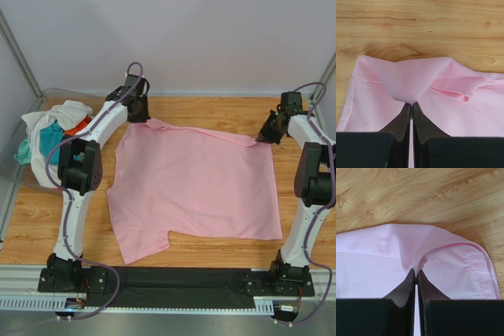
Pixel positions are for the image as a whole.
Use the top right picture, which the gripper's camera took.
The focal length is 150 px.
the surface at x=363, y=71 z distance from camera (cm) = 19
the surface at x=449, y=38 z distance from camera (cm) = 20
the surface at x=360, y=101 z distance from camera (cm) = 20
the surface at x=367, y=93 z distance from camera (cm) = 19
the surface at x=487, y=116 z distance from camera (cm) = 24
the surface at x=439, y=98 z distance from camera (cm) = 22
